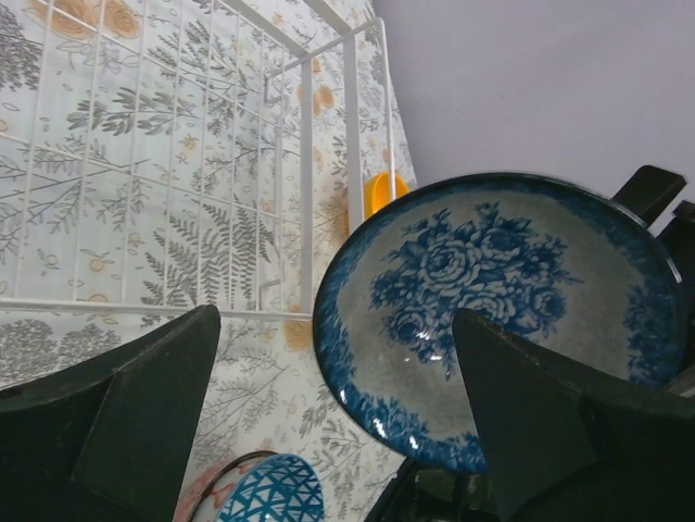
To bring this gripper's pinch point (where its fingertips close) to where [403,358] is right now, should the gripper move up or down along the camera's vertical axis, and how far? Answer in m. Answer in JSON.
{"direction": "down", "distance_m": 0.023}

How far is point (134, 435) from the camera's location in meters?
0.09

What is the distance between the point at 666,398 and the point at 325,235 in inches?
16.69

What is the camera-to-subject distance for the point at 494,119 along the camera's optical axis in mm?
655

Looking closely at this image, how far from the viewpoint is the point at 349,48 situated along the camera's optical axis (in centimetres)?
37.5

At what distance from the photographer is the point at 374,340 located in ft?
0.59

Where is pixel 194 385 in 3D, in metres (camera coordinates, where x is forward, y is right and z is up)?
(0.126, -0.043, -0.036)

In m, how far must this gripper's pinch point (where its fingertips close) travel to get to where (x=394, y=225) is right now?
0.04

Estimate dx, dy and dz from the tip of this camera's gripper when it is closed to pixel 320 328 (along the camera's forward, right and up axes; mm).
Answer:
(8, -5, -6)

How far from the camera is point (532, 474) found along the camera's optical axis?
8.9cm

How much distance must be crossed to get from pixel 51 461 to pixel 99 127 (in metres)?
0.29

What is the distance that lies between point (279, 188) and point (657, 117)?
19.97 inches

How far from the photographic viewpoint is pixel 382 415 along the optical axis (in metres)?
0.17

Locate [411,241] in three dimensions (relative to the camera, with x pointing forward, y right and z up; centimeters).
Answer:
(17.2, 2.9, 0.9)

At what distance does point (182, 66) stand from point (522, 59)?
49.4 centimetres

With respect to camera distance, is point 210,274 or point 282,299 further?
point 282,299

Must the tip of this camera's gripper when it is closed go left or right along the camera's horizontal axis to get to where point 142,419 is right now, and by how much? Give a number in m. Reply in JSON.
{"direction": "left", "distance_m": 0.042}

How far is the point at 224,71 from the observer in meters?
0.40

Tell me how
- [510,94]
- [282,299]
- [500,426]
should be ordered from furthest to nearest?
[510,94] → [282,299] → [500,426]

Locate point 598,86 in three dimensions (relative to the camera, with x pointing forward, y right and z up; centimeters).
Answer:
(57.7, 35.6, 24.4)

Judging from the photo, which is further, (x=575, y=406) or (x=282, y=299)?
(x=282, y=299)

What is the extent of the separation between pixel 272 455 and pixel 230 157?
0.25 meters

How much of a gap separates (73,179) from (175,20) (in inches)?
6.99

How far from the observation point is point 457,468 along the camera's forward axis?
160 millimetres

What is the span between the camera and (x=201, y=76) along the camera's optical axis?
0.37 m

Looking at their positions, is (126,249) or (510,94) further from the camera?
(510,94)

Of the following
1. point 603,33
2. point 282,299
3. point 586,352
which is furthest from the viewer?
point 603,33
